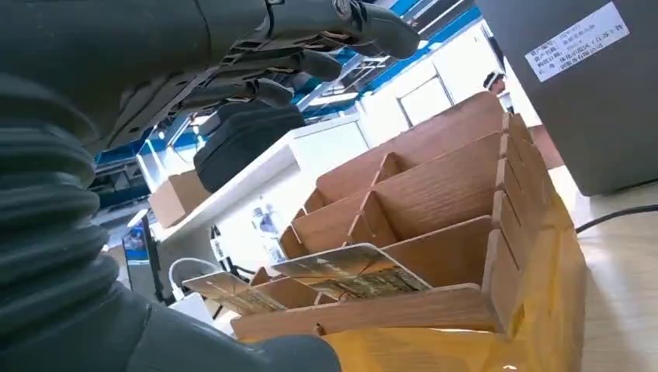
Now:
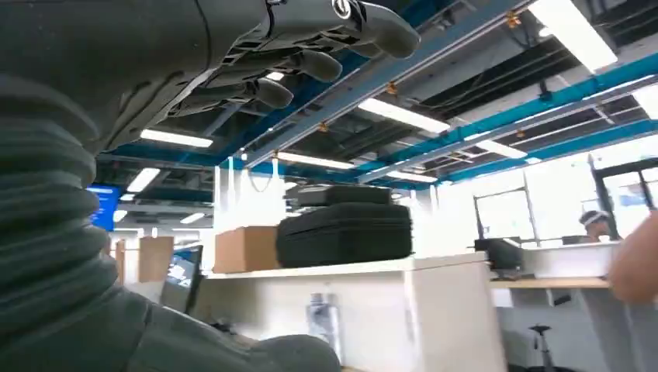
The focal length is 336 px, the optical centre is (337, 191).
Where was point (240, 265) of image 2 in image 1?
[180, 210]
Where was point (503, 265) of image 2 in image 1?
hidden
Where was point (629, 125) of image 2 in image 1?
out of view
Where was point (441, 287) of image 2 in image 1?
[325, 146]
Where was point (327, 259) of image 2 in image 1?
[239, 165]
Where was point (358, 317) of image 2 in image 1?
[292, 210]
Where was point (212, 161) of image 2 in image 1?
[129, 151]
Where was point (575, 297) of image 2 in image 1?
hidden
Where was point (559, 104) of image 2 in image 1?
out of view
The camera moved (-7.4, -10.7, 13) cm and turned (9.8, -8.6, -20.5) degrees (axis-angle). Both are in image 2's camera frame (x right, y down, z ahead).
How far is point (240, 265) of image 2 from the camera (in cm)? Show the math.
In image 1: (180, 210)
Lens distortion: small
Without the rotation = (180, 210) rotated by (-9.8, 8.6, 20.5) degrees = (229, 219)
Parallax in y = 219 - 265 = -46 px
Pixels from centre = 219 - 191 = 28 px
Depth = (focal length * move down - pixels from centre * move ahead) / parallax = (336 * (-10.7) - 28 * 13) / (-46) = (-3595.2 - 364) / (-46) = -3959.2 / (-46) = 86.1 cm
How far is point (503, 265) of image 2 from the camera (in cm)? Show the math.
In image 1: hidden, so can't triangulate
Depth by eye ~ 259.3 cm
